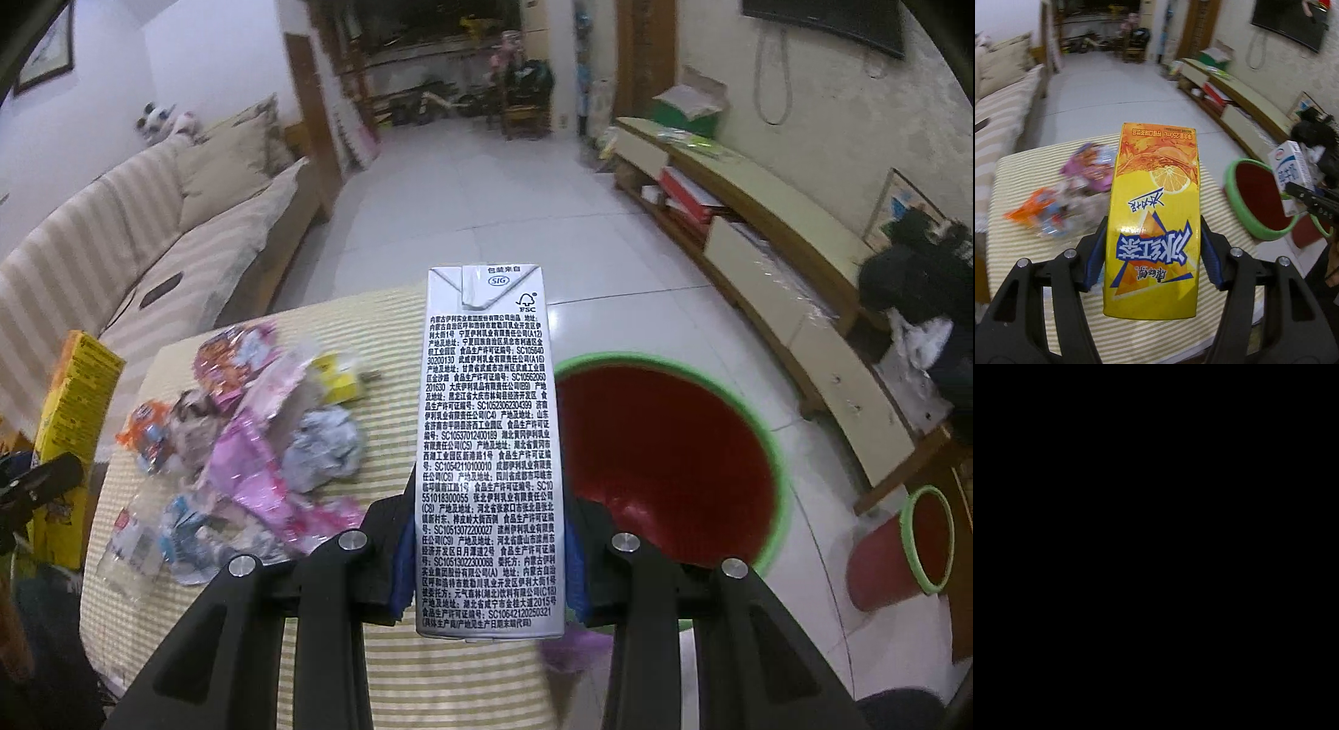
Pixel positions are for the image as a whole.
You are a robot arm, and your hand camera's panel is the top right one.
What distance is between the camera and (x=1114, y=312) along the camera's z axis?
0.07 m

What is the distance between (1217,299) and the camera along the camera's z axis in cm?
23.8

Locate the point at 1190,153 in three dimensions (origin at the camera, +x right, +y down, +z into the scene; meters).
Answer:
(0.023, -0.019, 0.116)

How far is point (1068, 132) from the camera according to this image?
3.654ft

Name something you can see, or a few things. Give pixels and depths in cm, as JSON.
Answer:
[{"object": "striped table", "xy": [1015, 251], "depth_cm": 21.7}, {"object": "yellow iced-tea carton", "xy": [1153, 219], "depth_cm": 9.9}, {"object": "white milk carton", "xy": [1292, 173], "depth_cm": 19.2}, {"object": "green-rimmed red bin", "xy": [1258, 201], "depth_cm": 52.2}]

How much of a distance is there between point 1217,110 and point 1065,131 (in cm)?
133.6

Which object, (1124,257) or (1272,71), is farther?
(1272,71)

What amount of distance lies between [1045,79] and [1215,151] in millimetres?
1850

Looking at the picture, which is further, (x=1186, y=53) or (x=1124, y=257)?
(x=1186, y=53)

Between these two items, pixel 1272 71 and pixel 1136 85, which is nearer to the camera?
pixel 1272 71

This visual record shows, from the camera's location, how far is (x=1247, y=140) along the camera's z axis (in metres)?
1.22

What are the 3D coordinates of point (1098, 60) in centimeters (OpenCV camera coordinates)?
(-107.1, -219.7, 244.6)

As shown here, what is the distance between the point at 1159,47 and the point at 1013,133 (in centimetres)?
296.4

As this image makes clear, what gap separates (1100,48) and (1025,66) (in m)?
3.07

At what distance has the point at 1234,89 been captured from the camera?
116.6 cm

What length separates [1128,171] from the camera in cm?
10.9

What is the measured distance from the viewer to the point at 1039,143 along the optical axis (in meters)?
0.99

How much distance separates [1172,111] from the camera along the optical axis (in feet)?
4.95
